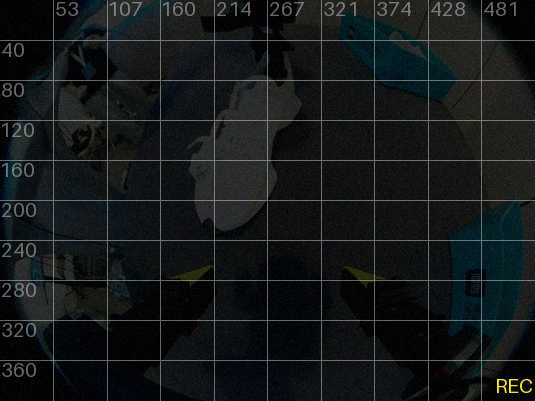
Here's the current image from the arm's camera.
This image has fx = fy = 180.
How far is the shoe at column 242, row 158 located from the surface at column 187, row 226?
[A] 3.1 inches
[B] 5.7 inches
B
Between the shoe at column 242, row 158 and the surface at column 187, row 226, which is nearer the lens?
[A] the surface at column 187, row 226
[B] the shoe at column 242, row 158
B
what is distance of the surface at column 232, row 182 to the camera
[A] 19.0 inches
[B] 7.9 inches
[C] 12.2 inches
B
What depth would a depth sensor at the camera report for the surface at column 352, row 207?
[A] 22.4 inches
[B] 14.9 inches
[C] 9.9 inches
C
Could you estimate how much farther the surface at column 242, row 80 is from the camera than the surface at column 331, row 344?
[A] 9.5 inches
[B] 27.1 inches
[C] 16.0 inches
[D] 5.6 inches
D
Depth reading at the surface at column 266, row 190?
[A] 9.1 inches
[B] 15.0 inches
A
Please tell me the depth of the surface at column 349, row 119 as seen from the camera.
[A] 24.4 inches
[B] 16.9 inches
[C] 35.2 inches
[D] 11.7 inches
D
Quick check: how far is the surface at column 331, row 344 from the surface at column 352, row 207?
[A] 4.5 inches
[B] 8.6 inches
B
